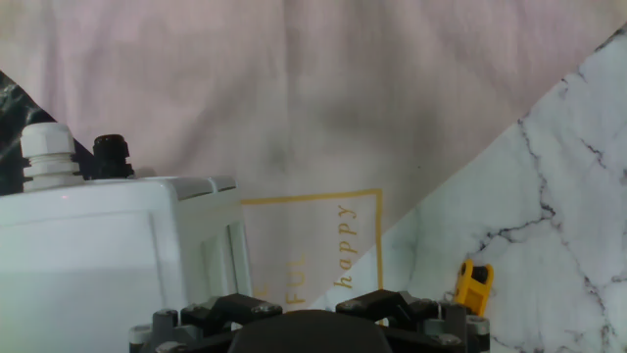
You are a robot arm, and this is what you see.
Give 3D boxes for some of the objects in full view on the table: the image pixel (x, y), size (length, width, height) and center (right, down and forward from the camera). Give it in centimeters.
yellow toy: [473, 287]; [4.5, 2.8, 2.0]; [14.9, 10.2, 41.4] cm

